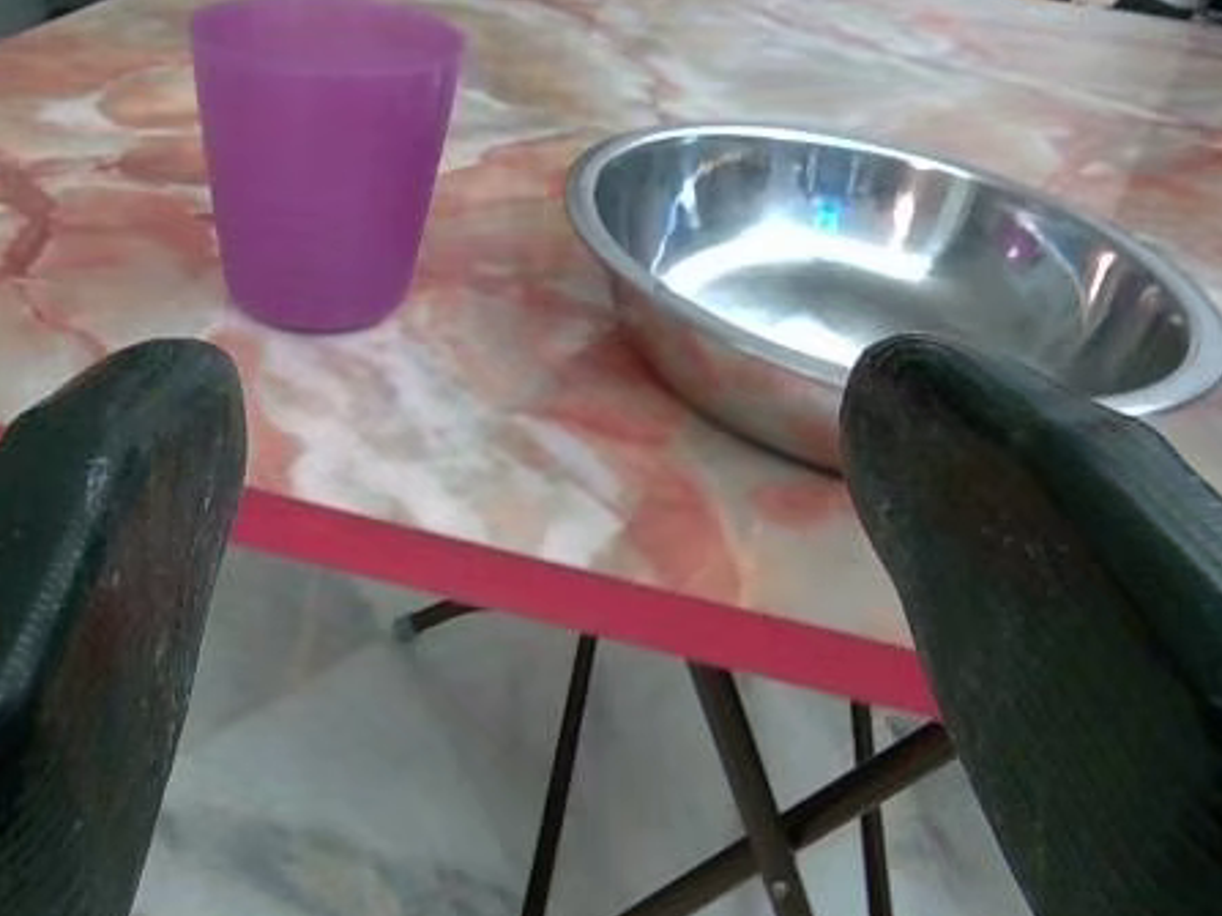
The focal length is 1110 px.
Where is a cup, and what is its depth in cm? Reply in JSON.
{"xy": [326, 154], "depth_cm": 27.7}
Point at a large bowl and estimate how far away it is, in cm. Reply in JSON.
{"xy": [895, 274], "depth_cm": 35.3}
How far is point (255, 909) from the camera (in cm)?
91.0
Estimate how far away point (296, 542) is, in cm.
25.4
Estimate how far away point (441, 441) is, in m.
0.277
